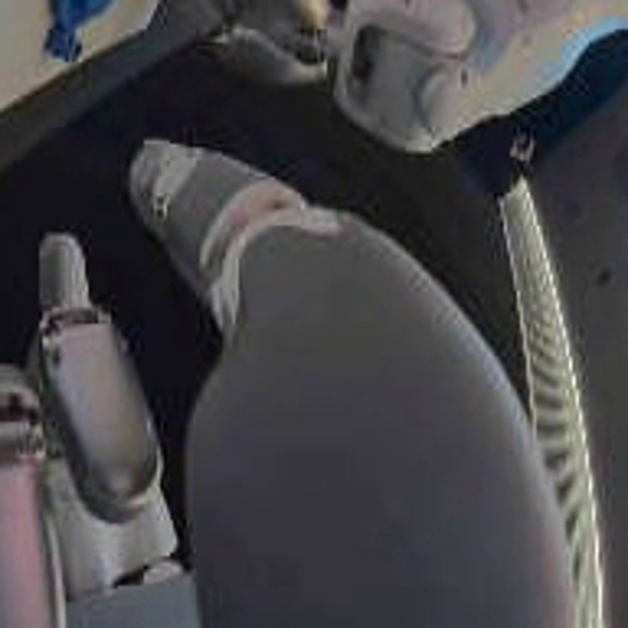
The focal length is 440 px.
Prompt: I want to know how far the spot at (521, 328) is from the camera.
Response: 212.4 centimetres.

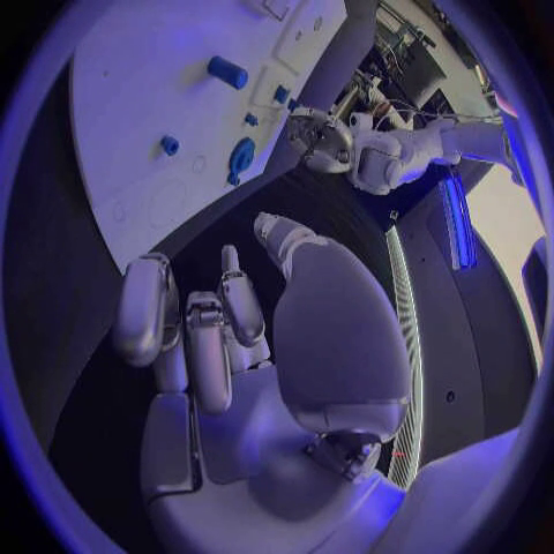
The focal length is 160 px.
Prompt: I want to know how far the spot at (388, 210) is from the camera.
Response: 204.3 centimetres.

